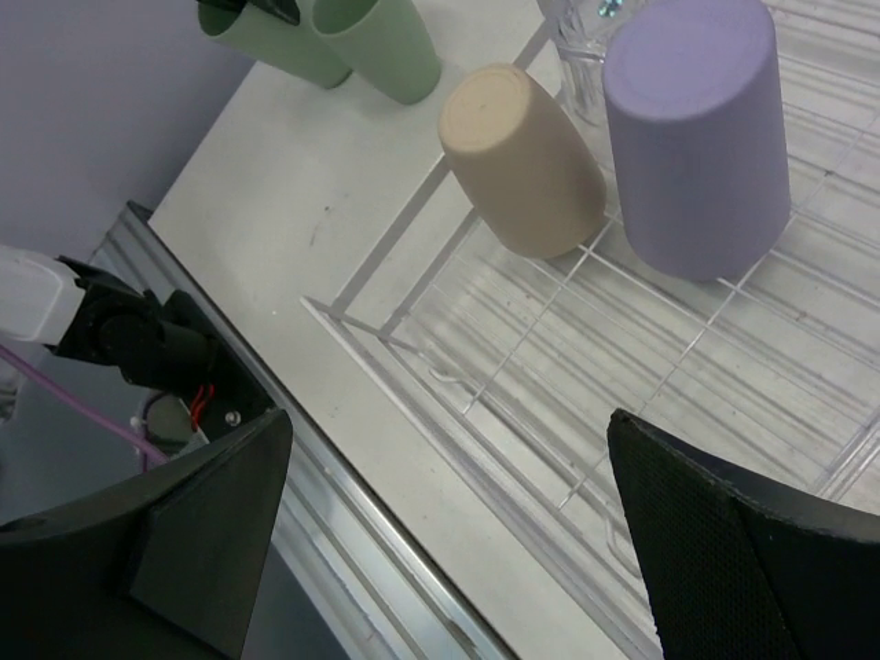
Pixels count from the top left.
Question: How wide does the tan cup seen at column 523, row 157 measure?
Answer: 6.7 cm

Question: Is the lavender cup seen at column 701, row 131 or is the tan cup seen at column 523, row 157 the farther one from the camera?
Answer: the tan cup

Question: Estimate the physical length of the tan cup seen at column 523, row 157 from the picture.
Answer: 11.9 cm

